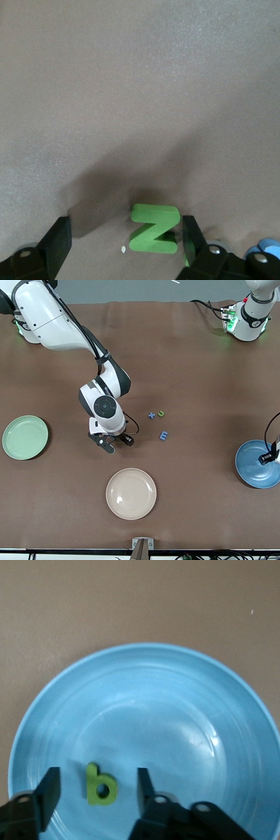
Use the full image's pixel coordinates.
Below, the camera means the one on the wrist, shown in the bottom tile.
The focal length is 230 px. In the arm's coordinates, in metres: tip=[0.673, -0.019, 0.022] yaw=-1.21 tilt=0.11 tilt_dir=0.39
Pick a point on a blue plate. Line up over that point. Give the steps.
Blue plate: at (168, 705)
Spot straight below the gripper: (99, 781)
Gap right in the image ≈ 0.056 m
Gap up in the image ≈ 0.059 m
Image right, in the arm's axes = (cos(yaw), sin(yaw)) = (cos(-1.21), sin(-1.21)) = (0.353, -0.936)
Image up, in the arm's axes = (-sin(yaw), cos(yaw)) = (0.936, 0.353)
Move = gap right * image right + gap up * image up = 0.056 * (0.353, -0.936) + 0.059 * (0.936, 0.353) = (0.075, -0.032) m
Goal = tip + move = (0.673, -0.019) + (0.075, -0.032) = (0.748, -0.051) m
Distance to move = sqrt(0.075^2 + (-0.032)^2) = 0.082 m
Lined up before moving (within 0.02 m)? 0.082 >= 0.02, so no
